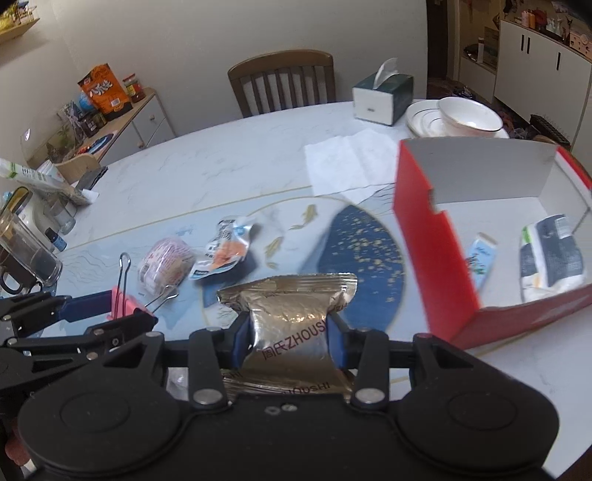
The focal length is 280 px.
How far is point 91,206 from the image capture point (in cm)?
53.1

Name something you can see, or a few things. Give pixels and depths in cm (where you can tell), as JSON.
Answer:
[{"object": "small blue tube", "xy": [481, 255], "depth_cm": 24.6}, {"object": "gold foil packet", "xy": [289, 315], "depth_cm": 13.8}, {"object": "bowl", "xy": [468, 115], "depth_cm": 35.7}, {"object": "white-and-dark packet", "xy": [551, 255]}, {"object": "worktop", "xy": [229, 174], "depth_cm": 46.6}, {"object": "blue patterned mat", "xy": [363, 259], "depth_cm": 31.4}]

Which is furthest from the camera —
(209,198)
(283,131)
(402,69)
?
(402,69)

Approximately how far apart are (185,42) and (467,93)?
253.4 cm

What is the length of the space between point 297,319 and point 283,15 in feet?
3.95

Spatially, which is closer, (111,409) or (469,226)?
(111,409)

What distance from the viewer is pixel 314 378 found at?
0.389 ft

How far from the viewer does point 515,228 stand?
29.1 cm

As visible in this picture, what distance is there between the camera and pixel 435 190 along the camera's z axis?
321 millimetres

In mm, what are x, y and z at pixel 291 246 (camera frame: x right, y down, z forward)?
(1, -7, 344)

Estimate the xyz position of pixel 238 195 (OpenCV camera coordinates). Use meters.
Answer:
(-0.083, -0.091, 0.426)

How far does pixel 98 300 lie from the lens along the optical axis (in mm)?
186

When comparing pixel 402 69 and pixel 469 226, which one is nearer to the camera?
pixel 469 226

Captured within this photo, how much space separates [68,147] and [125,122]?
0.25 m

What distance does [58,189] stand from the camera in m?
0.46

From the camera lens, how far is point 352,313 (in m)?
0.28

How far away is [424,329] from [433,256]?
0.255 feet

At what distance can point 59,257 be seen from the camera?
0.45 m
